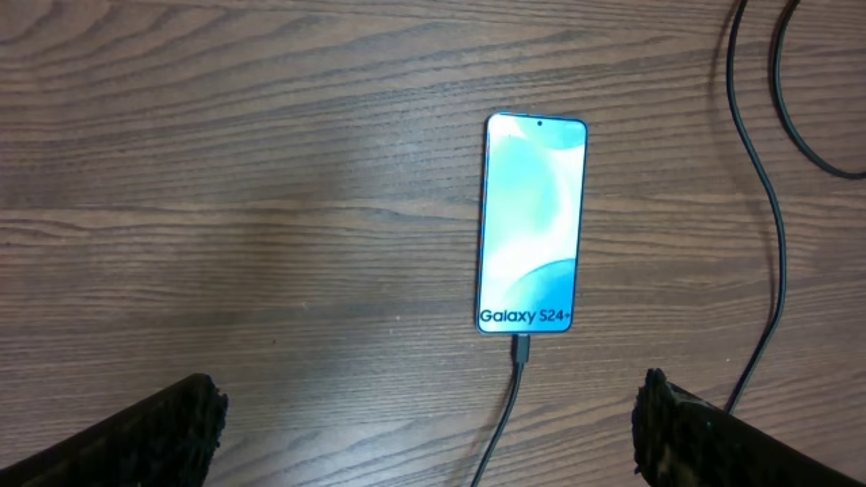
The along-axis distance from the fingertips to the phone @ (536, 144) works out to 24.0 cm.
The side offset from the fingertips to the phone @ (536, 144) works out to 7.2 cm right.
